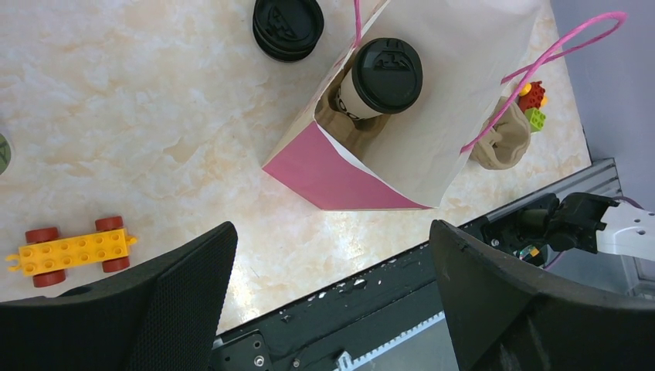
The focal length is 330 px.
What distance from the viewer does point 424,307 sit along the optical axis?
544 mm

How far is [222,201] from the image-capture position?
446 millimetres

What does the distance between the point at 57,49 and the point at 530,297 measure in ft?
1.69

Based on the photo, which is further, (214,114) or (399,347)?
(399,347)

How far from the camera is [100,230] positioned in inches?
14.75

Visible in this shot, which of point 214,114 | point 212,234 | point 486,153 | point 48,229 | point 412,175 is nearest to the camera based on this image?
point 212,234

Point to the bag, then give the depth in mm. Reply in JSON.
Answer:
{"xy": [456, 93], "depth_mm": 341}

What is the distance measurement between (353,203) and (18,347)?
0.30 metres

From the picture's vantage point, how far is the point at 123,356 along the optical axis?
0.225ft

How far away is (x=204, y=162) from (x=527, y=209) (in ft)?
1.83

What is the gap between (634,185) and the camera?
2.371ft

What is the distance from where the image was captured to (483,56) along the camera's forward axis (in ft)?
1.09

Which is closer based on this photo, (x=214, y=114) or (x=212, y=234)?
(x=212, y=234)

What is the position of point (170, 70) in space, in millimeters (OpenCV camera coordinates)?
(-211, -149, 429)

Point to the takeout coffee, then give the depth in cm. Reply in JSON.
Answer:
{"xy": [387, 73], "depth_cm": 38.4}

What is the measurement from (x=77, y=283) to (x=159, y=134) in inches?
7.75

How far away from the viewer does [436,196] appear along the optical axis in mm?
249

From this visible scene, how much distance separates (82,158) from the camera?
0.39 metres

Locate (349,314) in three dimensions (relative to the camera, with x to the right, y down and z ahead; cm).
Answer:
(2.5, 19.4, 50.0)
